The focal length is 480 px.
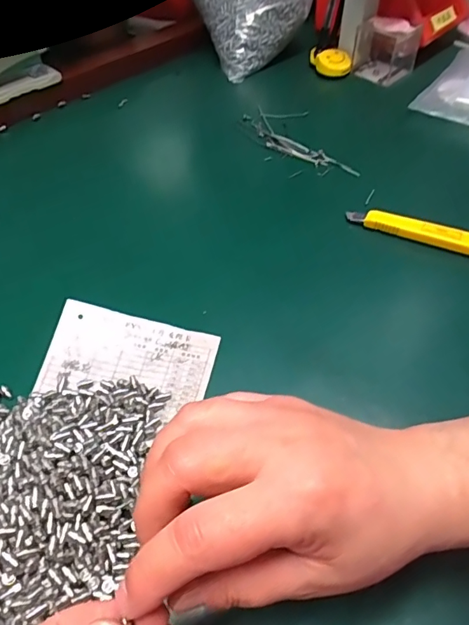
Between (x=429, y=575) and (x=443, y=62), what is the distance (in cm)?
64.0

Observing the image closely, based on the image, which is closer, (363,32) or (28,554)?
(28,554)

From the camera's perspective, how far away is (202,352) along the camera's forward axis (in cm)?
32.6

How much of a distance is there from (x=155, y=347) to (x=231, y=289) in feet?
0.609

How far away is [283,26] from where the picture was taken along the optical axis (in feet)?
1.937

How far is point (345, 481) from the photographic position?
17.1 cm

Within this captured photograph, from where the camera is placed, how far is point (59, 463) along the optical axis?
26.2cm

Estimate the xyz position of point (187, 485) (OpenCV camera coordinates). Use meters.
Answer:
(-0.017, 0.062, 0.171)

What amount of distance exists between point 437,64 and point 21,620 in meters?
0.729

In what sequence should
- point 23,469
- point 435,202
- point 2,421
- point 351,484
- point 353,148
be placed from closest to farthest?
point 351,484 < point 23,469 < point 2,421 < point 435,202 < point 353,148

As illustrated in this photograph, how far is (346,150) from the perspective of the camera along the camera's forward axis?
636 mm

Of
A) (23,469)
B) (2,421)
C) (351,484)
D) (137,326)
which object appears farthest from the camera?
(137,326)

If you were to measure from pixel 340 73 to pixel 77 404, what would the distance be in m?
0.511

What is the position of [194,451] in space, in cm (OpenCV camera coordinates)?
(-1.5, 5.0, 17.3)

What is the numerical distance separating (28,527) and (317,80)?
60.5 centimetres

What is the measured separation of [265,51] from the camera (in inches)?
23.61

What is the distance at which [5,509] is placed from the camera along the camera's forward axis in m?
0.244

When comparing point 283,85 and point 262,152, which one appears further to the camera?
point 283,85

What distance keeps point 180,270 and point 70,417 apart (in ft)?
0.797

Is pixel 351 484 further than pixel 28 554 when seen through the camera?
No

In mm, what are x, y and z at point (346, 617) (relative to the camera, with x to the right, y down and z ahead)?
(53, 144, 225)

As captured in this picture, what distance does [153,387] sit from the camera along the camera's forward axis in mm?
307

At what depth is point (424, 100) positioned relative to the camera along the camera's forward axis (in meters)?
0.545
